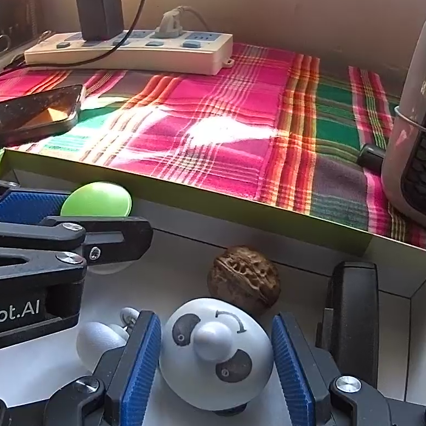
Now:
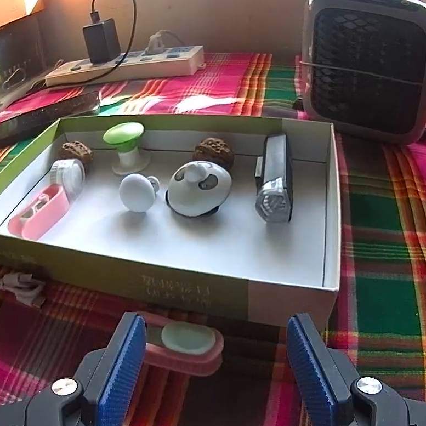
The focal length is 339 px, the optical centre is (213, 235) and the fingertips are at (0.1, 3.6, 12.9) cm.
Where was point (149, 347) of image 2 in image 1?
out of view
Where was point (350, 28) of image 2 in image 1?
out of view
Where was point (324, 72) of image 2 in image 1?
out of view
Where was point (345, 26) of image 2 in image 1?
out of view
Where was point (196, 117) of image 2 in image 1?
[220, 195]
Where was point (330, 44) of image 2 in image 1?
out of view
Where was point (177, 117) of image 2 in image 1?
[189, 181]
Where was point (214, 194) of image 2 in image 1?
[243, 387]
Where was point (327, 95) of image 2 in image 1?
out of view
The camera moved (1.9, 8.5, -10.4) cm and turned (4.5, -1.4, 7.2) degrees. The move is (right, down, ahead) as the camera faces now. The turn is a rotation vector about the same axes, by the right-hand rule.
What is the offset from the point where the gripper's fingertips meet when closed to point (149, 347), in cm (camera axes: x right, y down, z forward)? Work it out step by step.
Same point in image 1: out of view, so can't triangulate
Estimated depth ≈ 13.6 cm
Right of the camera ≈ -2.7 cm
Down from the camera ≈ 4.7 cm
Offset = (right, down, depth) - fingertips = (-2.7, 4.7, 13.6) - (0.1, 3.6, 12.9) = (-2.8, 1.1, 0.7) cm
Is that point where the fingertips would close? maybe
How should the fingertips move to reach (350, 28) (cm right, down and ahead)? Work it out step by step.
Same point in image 1: out of view, so can't triangulate
Estimated depth ≈ 21.0 cm
Right of the camera ≈ 10.6 cm
Down from the camera ≈ -16.1 cm
Offset = (right, down, depth) - fingertips = (10.6, -16.1, 21.0) - (0.1, 3.6, 12.9) = (10.5, -19.7, 8.1) cm
Is that point where the fingertips would close? no
